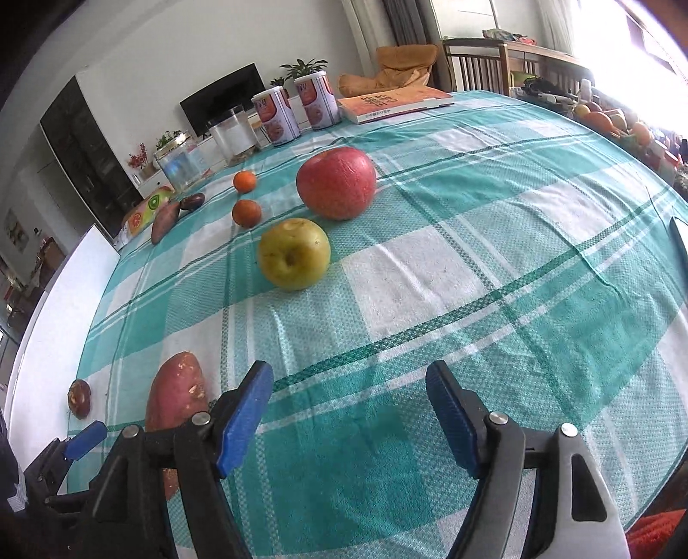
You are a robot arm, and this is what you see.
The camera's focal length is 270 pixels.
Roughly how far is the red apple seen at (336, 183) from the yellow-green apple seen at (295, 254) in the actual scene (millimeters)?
71

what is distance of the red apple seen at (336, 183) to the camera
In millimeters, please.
188

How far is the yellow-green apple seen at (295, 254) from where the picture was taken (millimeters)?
159

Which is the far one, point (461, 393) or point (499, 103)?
point (499, 103)

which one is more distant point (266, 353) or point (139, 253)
point (139, 253)

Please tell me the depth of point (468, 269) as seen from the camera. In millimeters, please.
157

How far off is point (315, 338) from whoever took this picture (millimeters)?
155

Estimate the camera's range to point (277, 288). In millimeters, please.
193

